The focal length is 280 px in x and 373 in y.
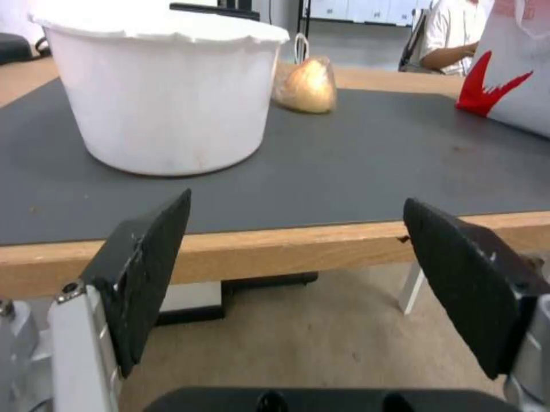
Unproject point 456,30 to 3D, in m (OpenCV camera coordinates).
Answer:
(1.266, -0.926, 1.920)

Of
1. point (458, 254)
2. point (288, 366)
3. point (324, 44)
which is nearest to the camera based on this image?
point (458, 254)

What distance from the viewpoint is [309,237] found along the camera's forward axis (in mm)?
234

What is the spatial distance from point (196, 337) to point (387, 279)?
92.8 cm

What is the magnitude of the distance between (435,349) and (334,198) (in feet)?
3.666

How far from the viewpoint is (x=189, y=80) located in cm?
22.7

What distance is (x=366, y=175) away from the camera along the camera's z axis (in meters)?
0.310

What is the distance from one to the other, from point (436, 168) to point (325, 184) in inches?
6.09

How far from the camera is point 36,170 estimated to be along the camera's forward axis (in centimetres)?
25.6

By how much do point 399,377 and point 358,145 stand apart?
2.950ft

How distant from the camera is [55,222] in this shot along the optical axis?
0.210 m

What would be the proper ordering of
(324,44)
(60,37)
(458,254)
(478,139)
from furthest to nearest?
(324,44)
(478,139)
(60,37)
(458,254)

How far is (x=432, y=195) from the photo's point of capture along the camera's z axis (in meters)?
0.294

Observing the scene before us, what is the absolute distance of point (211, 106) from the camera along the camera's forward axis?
0.249m

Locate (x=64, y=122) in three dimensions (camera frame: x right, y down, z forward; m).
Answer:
(-0.254, -0.077, 0.334)

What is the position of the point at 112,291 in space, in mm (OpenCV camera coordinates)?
(-44, 17, 76)

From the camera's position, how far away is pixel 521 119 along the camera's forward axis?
46.6cm

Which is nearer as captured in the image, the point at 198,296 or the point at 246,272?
the point at 246,272

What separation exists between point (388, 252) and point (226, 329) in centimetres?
94.3

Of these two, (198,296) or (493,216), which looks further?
(198,296)

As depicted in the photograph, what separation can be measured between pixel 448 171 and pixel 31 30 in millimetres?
893

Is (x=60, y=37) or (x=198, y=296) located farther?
(x=198, y=296)

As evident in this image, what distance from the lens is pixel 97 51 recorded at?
205 millimetres
